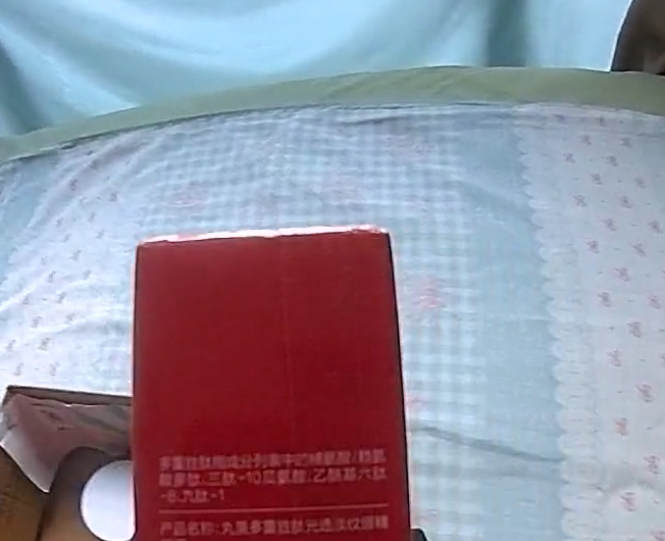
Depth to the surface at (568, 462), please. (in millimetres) ~439mm.
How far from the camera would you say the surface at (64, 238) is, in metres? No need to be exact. ~0.70m.
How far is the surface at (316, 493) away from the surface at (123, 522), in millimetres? ~405mm.
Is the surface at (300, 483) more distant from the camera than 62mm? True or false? True.
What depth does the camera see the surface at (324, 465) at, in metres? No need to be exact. ~0.09m.
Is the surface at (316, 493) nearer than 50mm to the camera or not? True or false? False.
